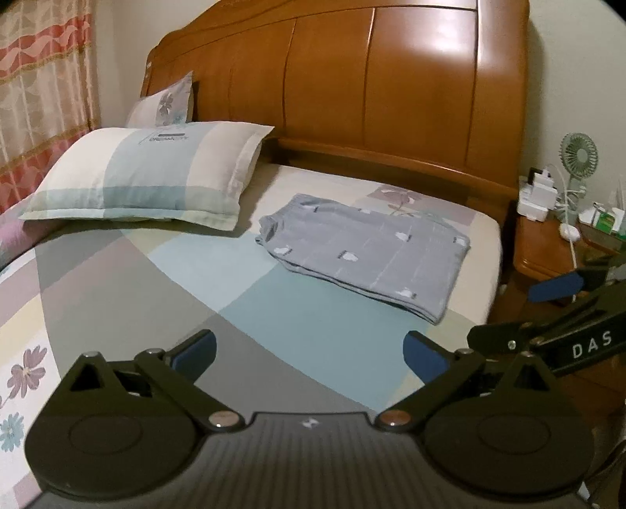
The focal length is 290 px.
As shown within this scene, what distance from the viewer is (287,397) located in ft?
0.886

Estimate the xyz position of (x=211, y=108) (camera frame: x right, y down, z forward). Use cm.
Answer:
(-37.2, -58.6, 94.5)

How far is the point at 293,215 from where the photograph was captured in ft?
1.686

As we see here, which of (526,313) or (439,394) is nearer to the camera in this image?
(439,394)

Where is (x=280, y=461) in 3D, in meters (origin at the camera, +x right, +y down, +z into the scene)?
(-0.006, 0.039, 0.048)

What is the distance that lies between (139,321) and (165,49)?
1444 mm

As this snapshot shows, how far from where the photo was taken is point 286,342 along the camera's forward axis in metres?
0.326

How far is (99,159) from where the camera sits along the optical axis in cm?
54.4

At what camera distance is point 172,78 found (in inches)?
41.39

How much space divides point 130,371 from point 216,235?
48.0 cm

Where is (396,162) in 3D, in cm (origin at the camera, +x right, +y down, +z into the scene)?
(19.8, -23.3, 62.2)

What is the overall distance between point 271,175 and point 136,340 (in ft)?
1.847

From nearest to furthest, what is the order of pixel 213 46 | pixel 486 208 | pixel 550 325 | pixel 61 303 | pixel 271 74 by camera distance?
pixel 550 325
pixel 61 303
pixel 486 208
pixel 271 74
pixel 213 46

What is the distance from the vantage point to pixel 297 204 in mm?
532

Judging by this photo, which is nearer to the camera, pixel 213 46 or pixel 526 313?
pixel 526 313

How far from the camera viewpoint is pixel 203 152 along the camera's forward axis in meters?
0.542

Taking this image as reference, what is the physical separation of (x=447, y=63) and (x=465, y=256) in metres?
0.416

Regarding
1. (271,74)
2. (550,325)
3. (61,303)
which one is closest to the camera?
(550,325)

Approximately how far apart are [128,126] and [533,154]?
5.488 ft

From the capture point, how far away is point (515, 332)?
0.423 feet

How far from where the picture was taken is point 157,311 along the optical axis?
1.232 ft

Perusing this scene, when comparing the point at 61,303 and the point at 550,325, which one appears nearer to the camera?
the point at 550,325

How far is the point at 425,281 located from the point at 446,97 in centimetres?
41.8
